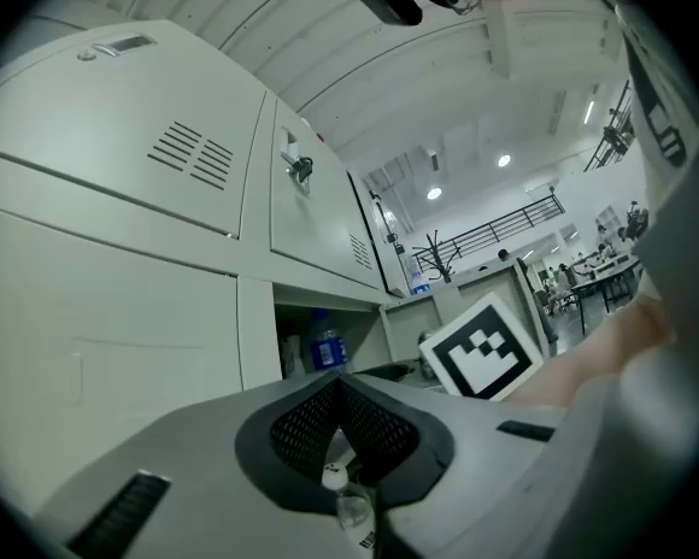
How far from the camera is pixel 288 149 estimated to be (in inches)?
9.94

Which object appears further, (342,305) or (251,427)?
(342,305)

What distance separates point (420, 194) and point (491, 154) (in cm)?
234.2

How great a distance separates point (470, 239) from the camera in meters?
5.202

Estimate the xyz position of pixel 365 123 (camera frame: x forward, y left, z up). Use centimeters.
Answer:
(124.0, -15.0, 130.2)

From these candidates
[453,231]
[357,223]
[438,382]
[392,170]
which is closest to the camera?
[438,382]

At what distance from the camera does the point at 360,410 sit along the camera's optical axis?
77 millimetres

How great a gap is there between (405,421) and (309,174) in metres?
0.233

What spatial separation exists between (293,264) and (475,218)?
6627mm

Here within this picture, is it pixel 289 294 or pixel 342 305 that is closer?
pixel 289 294

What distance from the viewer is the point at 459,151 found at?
3624 millimetres

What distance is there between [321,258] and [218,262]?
0.125 m

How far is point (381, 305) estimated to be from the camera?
1.123 ft

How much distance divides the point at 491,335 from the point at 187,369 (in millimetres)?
177

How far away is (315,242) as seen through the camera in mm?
217

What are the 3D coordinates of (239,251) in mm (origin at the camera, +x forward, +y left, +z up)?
(120, 81, 21)

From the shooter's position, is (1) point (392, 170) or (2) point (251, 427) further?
(1) point (392, 170)

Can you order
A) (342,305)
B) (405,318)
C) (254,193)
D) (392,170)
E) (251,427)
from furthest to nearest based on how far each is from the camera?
(392,170)
(405,318)
(342,305)
(254,193)
(251,427)

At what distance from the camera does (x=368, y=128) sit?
4.220 ft

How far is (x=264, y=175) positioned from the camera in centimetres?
17.5

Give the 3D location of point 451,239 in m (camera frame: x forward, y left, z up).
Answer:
(5.373, -3.270, 1.289)

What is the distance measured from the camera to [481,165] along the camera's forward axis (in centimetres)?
400.8

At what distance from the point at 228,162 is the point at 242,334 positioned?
0.158 meters
